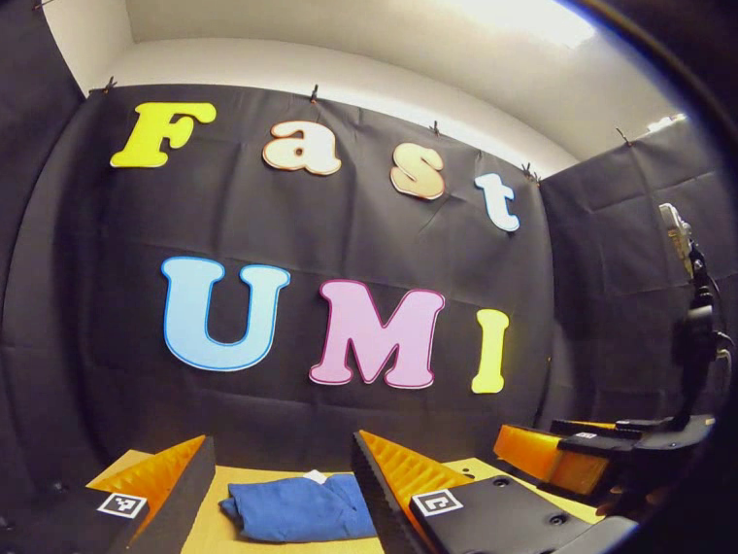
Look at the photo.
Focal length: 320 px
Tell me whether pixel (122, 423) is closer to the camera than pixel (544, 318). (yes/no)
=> Yes
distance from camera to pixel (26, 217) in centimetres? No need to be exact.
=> 43cm
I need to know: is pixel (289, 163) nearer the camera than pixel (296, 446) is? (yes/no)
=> No
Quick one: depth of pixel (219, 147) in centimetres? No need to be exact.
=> 76cm
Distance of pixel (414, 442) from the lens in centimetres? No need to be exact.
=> 80cm
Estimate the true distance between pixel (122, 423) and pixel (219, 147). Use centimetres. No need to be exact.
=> 93cm
